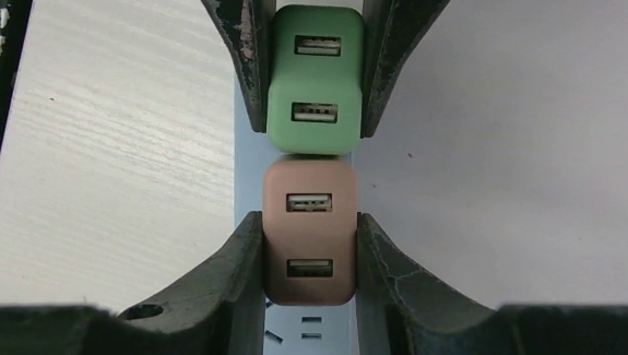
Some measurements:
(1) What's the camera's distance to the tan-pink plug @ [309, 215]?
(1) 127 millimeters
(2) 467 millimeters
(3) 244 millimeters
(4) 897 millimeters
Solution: (1) 127 millimeters
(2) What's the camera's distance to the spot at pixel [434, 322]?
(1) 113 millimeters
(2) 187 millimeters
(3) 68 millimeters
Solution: (3) 68 millimeters
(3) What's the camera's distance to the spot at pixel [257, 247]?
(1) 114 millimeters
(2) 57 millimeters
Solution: (1) 114 millimeters
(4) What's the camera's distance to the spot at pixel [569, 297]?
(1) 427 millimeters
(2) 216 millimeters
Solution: (2) 216 millimeters
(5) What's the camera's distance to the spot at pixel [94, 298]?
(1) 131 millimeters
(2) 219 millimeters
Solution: (2) 219 millimeters
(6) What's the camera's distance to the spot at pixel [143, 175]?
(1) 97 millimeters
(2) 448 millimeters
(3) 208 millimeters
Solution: (3) 208 millimeters
